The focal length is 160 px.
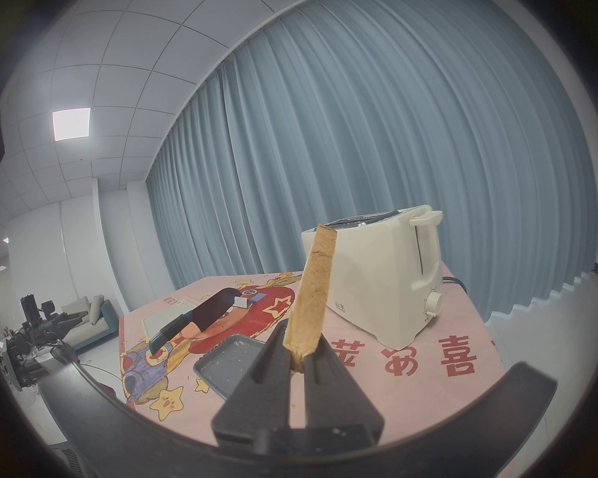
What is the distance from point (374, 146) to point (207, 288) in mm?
1085

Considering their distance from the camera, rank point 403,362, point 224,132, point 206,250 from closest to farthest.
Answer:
point 403,362 < point 224,132 < point 206,250

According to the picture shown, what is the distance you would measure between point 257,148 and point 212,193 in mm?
677

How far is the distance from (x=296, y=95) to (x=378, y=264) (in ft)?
4.017

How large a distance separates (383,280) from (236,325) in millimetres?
316

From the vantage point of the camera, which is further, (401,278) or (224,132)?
(224,132)

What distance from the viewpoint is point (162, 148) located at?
1993 mm

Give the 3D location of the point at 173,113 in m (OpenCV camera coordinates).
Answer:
(-1.739, -1.741, 1.520)

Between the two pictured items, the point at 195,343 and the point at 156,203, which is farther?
the point at 156,203

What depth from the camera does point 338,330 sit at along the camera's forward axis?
0.227 metres

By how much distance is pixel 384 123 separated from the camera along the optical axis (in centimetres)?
67.7

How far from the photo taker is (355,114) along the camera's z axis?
728mm

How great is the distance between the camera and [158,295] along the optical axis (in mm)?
2632

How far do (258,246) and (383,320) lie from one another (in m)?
1.174

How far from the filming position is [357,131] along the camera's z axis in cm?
76.4

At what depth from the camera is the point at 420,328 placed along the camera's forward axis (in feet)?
0.513

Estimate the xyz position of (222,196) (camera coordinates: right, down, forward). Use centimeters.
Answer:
(-70.2, -38.5, 137.5)

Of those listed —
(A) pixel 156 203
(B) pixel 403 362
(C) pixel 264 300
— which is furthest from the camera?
(A) pixel 156 203

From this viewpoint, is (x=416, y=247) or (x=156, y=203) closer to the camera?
(x=416, y=247)

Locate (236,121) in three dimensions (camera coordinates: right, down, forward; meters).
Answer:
(-0.528, -0.998, 1.136)

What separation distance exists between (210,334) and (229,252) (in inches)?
51.14

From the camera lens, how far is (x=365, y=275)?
0.172 meters

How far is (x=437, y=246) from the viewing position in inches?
7.00
